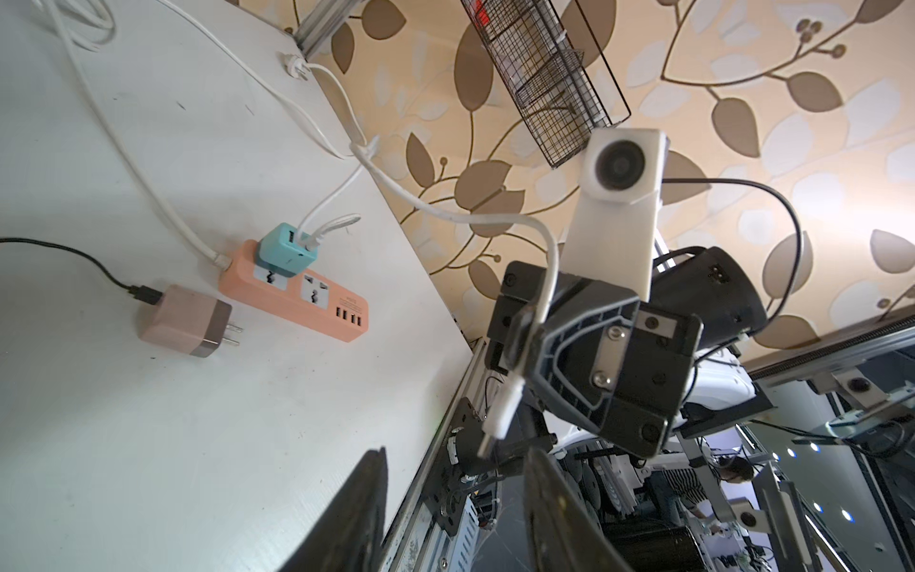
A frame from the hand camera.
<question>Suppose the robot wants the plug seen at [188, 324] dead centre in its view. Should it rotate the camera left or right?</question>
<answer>left</answer>
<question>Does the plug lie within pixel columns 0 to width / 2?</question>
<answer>yes</answer>
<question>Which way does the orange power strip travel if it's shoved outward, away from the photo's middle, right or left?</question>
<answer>left</answer>
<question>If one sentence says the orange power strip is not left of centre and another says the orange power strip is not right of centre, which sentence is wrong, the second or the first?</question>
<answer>the first</answer>
